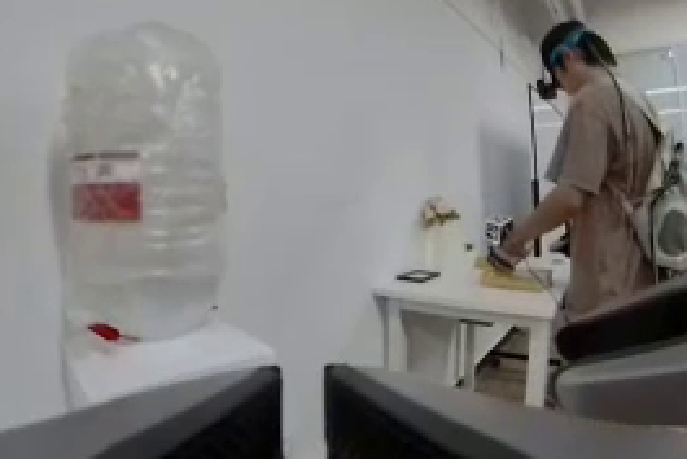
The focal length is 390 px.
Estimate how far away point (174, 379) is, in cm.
48.3
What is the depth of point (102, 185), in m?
0.51
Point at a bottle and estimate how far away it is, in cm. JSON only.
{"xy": [143, 89], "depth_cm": 52.1}
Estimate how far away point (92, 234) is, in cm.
51.6
